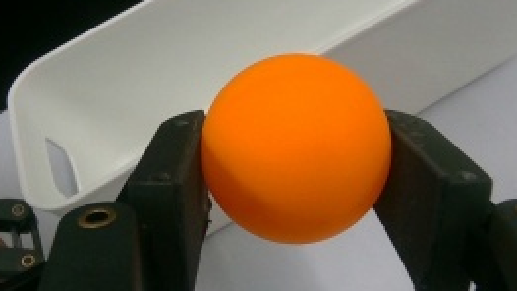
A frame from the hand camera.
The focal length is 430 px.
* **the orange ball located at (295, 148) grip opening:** 4.2 centimeters
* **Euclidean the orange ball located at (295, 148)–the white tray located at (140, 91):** 20.1 centimeters
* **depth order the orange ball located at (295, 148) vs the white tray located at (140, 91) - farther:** The white tray
